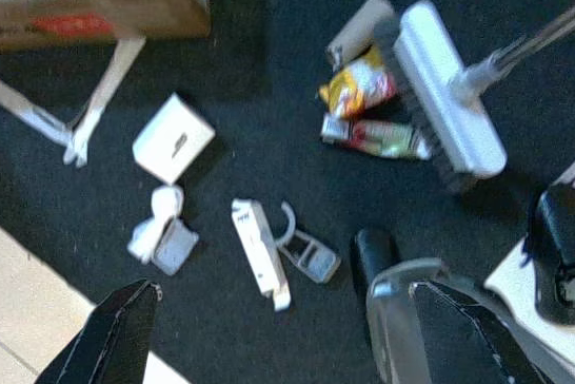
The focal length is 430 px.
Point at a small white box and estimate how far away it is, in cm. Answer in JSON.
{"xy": [173, 139], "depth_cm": 59.2}
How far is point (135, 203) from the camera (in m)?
0.67
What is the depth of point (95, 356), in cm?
7.5
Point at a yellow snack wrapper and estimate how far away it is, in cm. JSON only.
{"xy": [364, 84], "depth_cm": 55.9}
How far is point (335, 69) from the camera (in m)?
0.59
